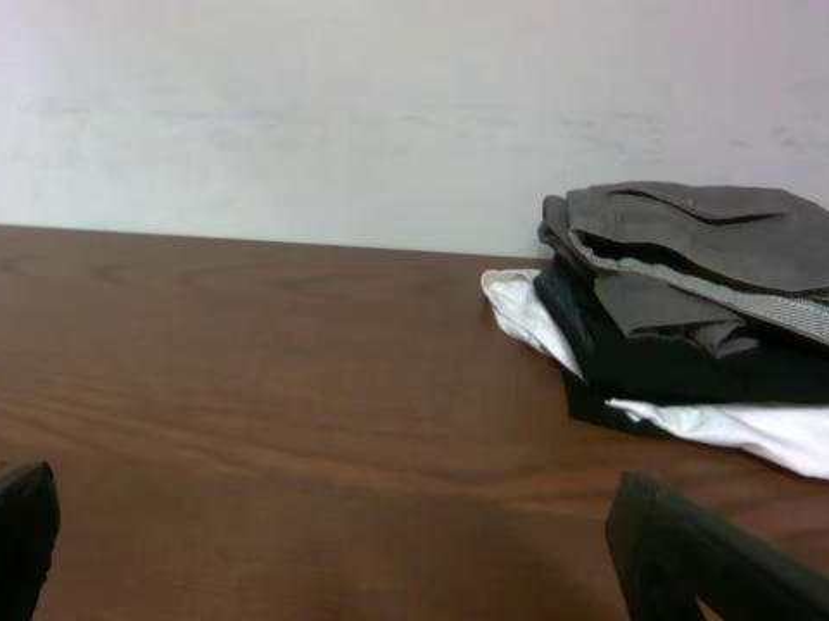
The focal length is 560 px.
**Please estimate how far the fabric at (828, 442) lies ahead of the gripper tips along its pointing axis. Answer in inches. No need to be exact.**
7 inches

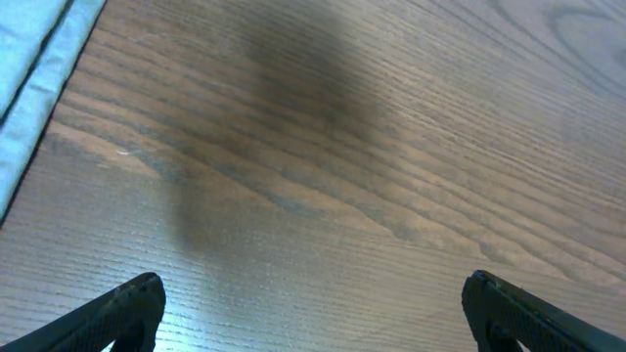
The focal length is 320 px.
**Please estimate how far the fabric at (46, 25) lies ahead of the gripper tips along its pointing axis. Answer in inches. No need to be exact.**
5 inches

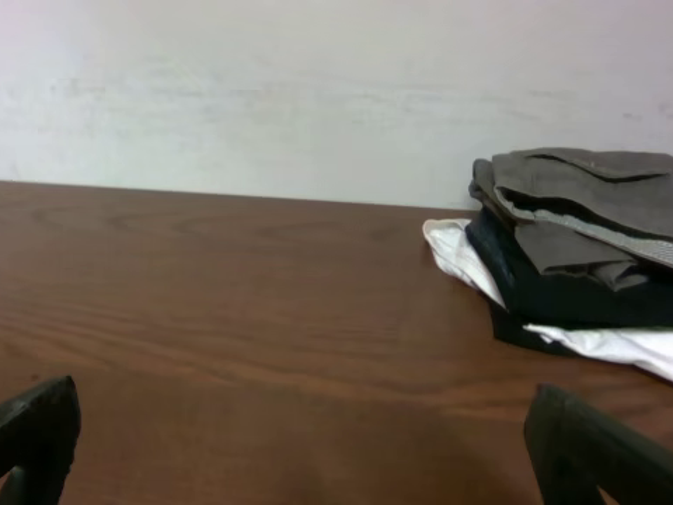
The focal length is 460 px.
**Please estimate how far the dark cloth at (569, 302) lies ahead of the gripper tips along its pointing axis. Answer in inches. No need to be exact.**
9 inches

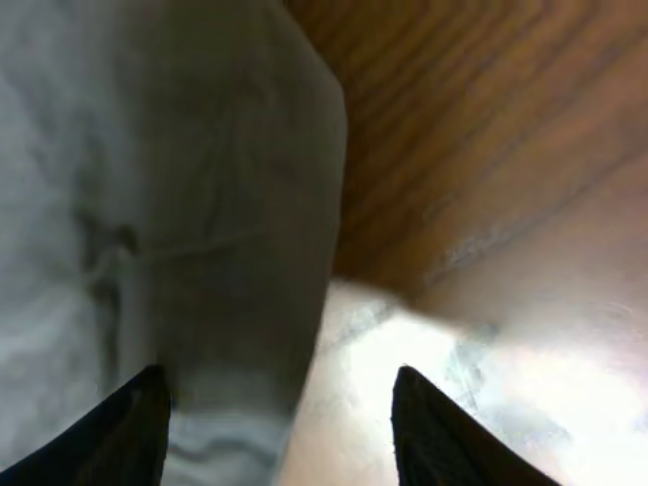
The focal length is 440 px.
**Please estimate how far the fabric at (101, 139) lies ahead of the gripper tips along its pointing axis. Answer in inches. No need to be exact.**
2 inches

